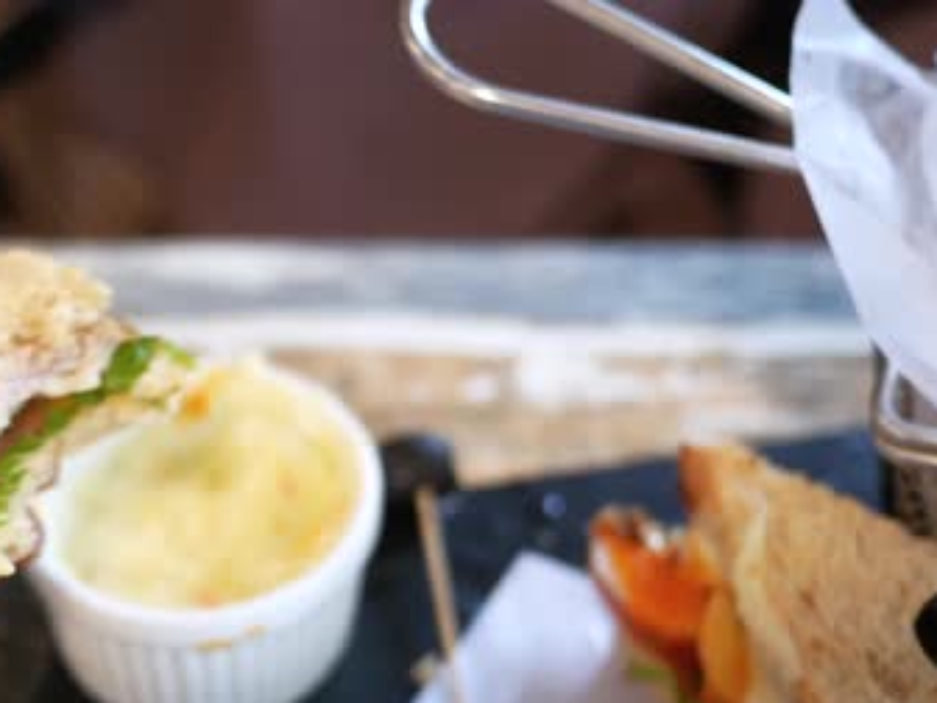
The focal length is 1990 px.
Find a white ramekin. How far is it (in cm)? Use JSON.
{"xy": [224, 637], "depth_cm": 39.3}
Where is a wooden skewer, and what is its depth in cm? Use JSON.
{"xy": [442, 592], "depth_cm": 43.0}
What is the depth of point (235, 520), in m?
0.411
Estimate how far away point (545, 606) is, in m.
0.436
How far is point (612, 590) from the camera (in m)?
0.426
